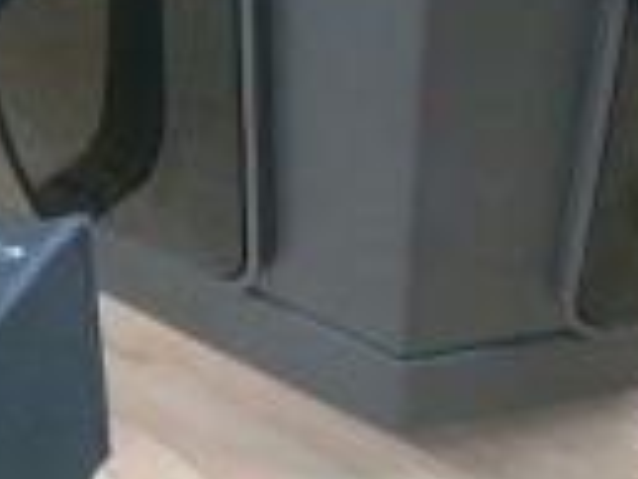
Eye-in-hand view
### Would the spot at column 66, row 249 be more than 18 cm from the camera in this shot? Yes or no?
no

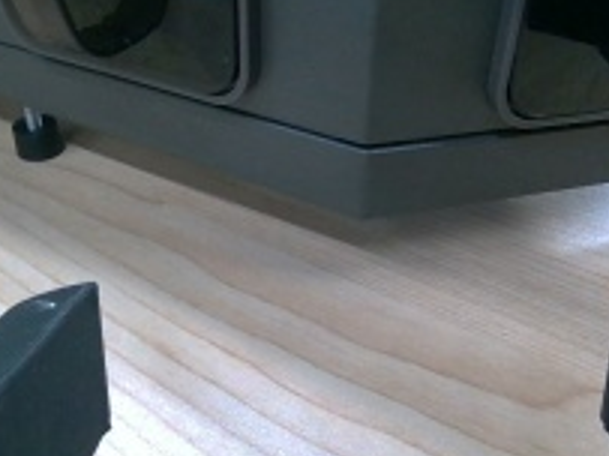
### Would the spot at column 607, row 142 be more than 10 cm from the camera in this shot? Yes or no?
yes

